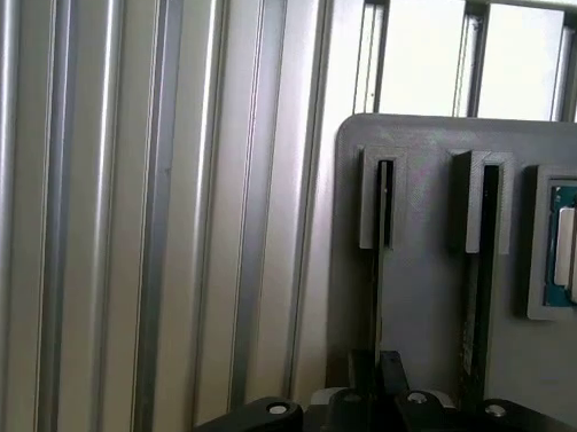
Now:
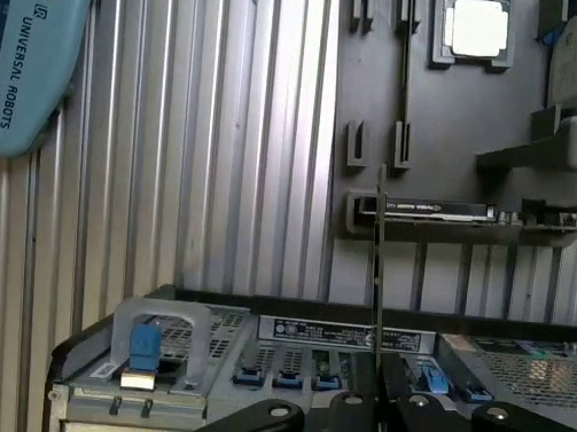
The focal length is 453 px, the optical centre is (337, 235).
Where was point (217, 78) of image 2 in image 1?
[96, 333]
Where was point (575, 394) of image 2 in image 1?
out of view
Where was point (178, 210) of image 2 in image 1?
out of view
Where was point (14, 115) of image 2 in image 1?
out of view
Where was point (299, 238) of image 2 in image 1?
out of view
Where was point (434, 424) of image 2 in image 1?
on the gripper
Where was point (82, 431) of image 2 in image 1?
out of view
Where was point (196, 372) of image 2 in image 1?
out of view
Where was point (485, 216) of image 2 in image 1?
out of view
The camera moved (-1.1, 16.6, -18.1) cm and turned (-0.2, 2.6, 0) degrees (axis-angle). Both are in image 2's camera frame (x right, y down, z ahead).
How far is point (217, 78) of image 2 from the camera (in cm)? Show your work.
Same point in image 1: (96, 333)
Lens distortion: small
Without the rotation = (96, 333) rotated by (0.2, -2.6, 0) degrees = (69, 334)
Disparity in y = 334 - 78 = 256 px
Pixels from centre = 334 - 235 = 99 px
Depth = (focal length * move down - pixels from centre * move ahead) / disparity = (453 * 16.6 - 99 * (-18.1)) / 256 = (7519.8 - (-1791.9)) / 256 = 9311.7 / 256 = 36.4 cm
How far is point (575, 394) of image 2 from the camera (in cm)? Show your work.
Same point in image 1: out of view, so can't triangulate
Estimated depth ~ 26.8 cm
